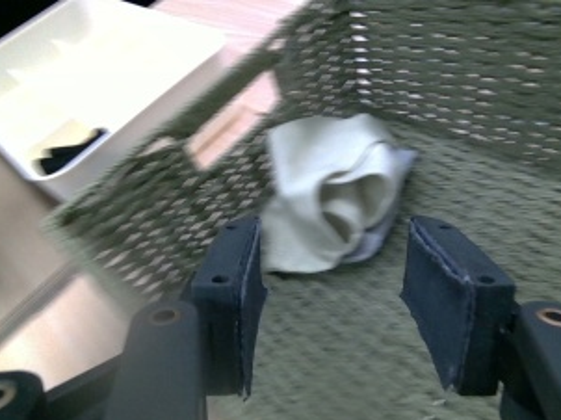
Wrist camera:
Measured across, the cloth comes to 0.079m.
